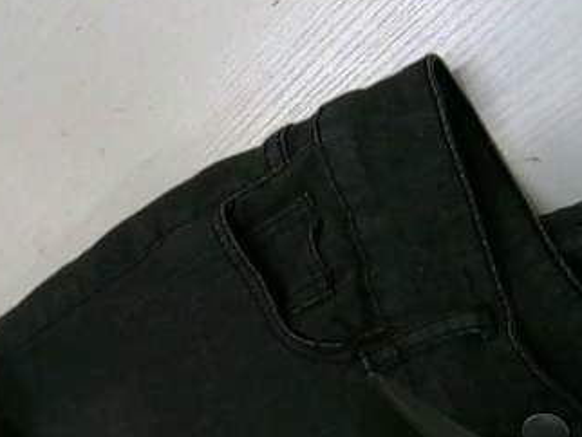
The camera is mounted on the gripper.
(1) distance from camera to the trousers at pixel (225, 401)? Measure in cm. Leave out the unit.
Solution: 35
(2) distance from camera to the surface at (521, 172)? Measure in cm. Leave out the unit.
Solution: 31
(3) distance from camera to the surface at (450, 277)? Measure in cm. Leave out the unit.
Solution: 29
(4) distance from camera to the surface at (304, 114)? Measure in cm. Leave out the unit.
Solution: 35
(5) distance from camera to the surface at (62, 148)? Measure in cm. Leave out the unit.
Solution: 41
